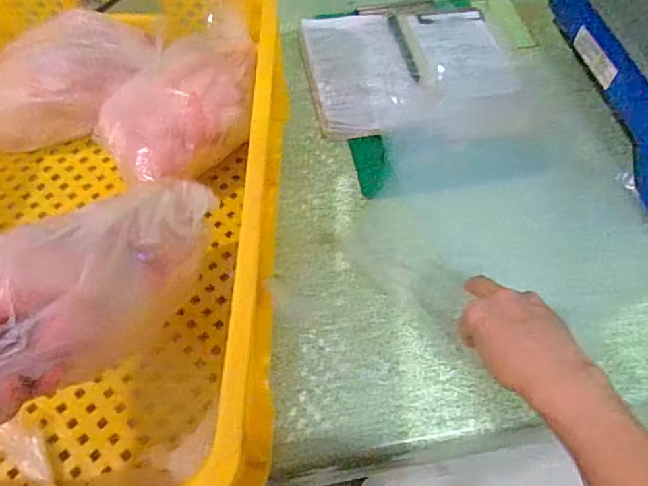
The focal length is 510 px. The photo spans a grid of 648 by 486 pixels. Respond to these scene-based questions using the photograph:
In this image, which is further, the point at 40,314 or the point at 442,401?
the point at 442,401

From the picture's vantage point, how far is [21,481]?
41.1cm

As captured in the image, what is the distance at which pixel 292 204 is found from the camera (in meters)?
0.551

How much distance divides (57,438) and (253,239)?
0.813ft

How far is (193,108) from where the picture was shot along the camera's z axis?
1.634 ft

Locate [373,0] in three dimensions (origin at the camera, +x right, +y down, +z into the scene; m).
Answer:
(0.071, -0.345, 0.720)

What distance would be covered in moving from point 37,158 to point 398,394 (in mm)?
466

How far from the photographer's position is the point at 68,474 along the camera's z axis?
0.415 metres

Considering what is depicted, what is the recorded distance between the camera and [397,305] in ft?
1.626

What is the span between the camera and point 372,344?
0.478 m

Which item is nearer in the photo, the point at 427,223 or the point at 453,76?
the point at 427,223

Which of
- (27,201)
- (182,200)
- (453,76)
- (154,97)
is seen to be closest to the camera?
(182,200)

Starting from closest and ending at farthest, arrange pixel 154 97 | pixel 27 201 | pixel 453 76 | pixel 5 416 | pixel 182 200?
pixel 5 416, pixel 182 200, pixel 154 97, pixel 27 201, pixel 453 76

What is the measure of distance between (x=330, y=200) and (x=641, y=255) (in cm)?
32.7

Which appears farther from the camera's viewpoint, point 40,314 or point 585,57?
point 585,57

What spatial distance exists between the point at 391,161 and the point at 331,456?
31.1 cm

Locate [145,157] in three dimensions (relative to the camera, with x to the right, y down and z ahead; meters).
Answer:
(-0.169, -0.081, 0.489)

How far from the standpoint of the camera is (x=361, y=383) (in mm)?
460

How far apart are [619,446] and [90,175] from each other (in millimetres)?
545

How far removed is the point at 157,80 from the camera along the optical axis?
0.502m

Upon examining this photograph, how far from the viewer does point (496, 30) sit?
0.680m

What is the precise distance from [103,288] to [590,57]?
1.861 ft

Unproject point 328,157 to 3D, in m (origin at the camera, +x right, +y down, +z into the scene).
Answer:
(0.006, -0.099, 0.592)
